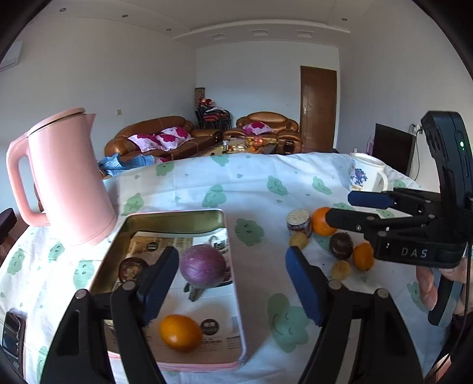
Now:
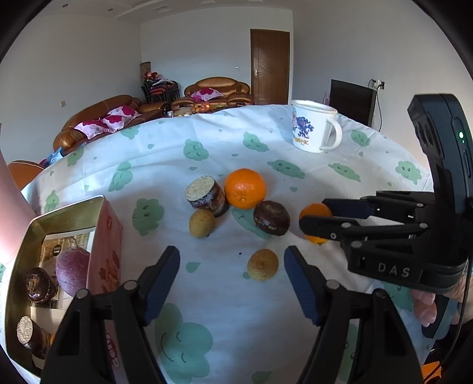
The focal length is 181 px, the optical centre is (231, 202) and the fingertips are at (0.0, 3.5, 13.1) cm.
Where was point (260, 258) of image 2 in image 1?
[341, 265]
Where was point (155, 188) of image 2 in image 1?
[249, 212]
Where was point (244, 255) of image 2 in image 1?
[326, 265]
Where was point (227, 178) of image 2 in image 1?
[314, 212]
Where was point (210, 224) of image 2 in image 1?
[306, 242]
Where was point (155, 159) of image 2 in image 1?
[244, 188]
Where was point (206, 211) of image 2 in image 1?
[303, 233]
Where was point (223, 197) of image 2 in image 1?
[311, 225]
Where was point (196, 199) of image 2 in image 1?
[297, 224]
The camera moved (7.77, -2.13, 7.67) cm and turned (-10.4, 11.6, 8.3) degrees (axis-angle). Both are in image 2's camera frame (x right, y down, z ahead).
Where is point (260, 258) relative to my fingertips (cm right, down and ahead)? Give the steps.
Match in image 1: (341, 265)
Lens distortion: too large to triangulate
Depth ≈ 13.8 cm
Right of the camera ≈ 2.3 cm
Down from the camera ≈ 4.5 cm
Offset = (right, down, depth) - fingertips = (2.3, 4.5, 13.8) - (0.0, 3.5, 13.1) = (2.3, 1.0, 0.7) cm
If I closed now, would that point be between the fingertips? maybe
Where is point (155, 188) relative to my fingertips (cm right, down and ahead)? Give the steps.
Match in image 1: (249, 212)
Lens distortion: too large to triangulate
Depth ≈ 24.8 cm
Right of the camera ≈ -11.2 cm
Down from the camera ≈ -2.0 cm
Offset = (right, down, depth) - fingertips = (-11.2, -2.0, 24.8) - (0.0, 3.5, 13.1) = (-11.2, -5.5, 11.7) cm
If I closed now, would that point be between the fingertips? no
